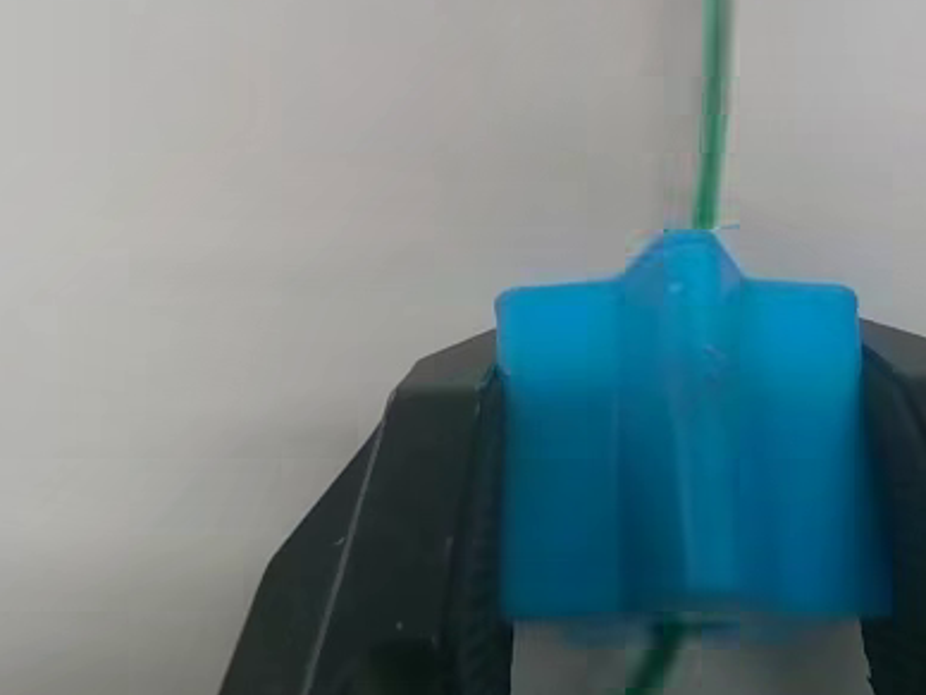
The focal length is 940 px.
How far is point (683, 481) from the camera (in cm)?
7.4
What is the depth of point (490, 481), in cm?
7.3
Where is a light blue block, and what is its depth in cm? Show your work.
Position in the image: (690, 481)
Edges: (687, 232), (697, 616)
Size in the image = √((697 − 687)² + (616 − 232)²) = 384 px
True size ≈ 3.2 cm
Depth = focal length × true size ÷ size in the image = 940 × 3.2 ÷ 384 = 7.8 cm
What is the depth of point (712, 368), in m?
0.08
